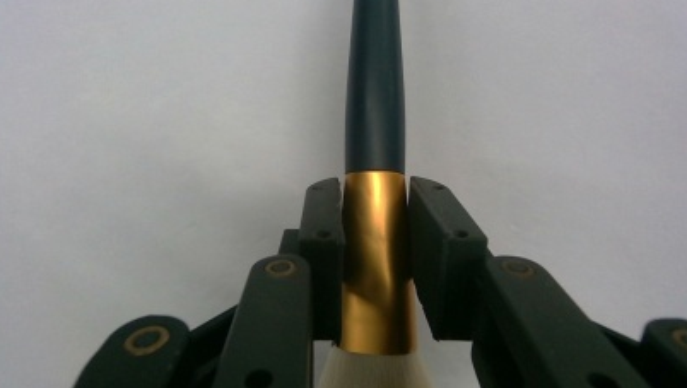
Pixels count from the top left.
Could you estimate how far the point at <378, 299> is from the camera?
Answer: The point at <378, 299> sits about 8.6 centimetres away.
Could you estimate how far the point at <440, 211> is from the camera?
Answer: The point at <440, 211> sits about 8.3 centimetres away.
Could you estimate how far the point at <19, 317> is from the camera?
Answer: The point at <19, 317> sits about 14.9 centimetres away.
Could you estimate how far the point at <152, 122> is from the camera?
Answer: The point at <152, 122> sits about 15.1 centimetres away.
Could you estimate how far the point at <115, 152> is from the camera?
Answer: The point at <115, 152> sits about 15.1 centimetres away.
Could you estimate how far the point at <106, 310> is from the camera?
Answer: The point at <106, 310> sits about 14.7 centimetres away.
